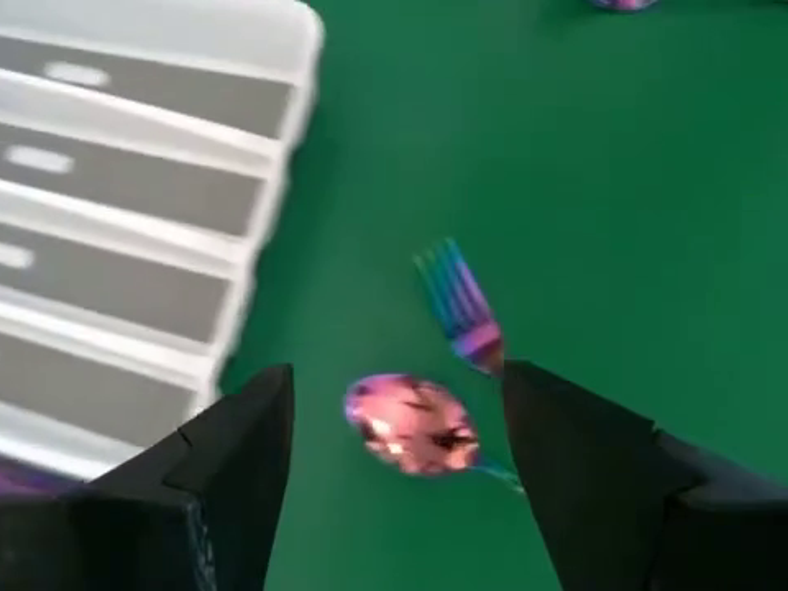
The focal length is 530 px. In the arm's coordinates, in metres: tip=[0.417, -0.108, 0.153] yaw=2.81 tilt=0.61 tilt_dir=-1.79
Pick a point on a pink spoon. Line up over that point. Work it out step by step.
Pink spoon: at (412, 424)
Going straight down, the gripper lands at: (399, 421)
Error right in the picture ≈ 0.006 m
Error up in the picture ≈ -0.001 m
Picture right, in the arm's axes = (cos(yaw), sin(yaw)) = (cos(2.81), sin(2.81)) = (-0.946, 0.326)
Picture up, in the arm's axes = (-sin(yaw), cos(yaw)) = (-0.326, -0.946)
Move = error right × picture right + error up × picture up = 0.006 × (-0.946, 0.326) + (-0.001) × (-0.326, -0.946) = (-0.005, 0.003) m
Goal = tip + move = (0.417, -0.108) + (-0.005, 0.003) = (0.412, -0.105) m
Distance to move = √((-0.005)² + 0.003²) = 0.006 m
Lined up to begin with (within 0.02 m)? 0.006 < 0.02, so yes
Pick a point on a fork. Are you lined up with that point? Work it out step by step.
Fork: at (458, 304)
Going straight down, the gripper lands at: (399, 421)
Error right in the picture ≈ 0.032 m
Error up in the picture ≈ 0.060 m
Picture right, in the arm's axes = (cos(yaw), sin(yaw)) = (cos(2.81), sin(2.81)) = (-0.946, 0.326)
Picture up, in the arm's axes = (-sin(yaw), cos(yaw)) = (-0.326, -0.946)
Move = error right × picture right + error up × picture up = 0.032 × (-0.946, 0.326) + 0.060 × (-0.326, -0.946) = (-0.050, -0.046) m
Goal = tip + move = (0.417, -0.108) + (-0.050, -0.046) = (0.367, -0.154) m
Distance to move = √((-0.050)² + (-0.046)²) = 0.068 m
Lined up (within 0.02 m)? 0.068 ≥ 0.02, so no
